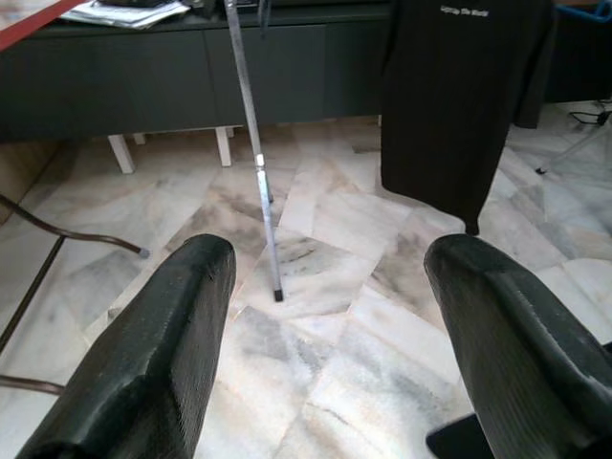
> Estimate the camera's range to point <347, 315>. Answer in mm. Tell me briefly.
The camera is 1001 millimetres from point <347, 315>.
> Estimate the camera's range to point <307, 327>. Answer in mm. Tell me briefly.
The camera is 974 millimetres from point <307, 327>.
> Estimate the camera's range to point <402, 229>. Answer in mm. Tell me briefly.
The camera is 1241 millimetres from point <402, 229>.
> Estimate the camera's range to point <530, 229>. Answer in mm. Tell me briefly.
The camera is 1234 millimetres from point <530, 229>.
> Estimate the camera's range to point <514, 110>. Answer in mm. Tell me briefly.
The camera is 874 millimetres from point <514, 110>.
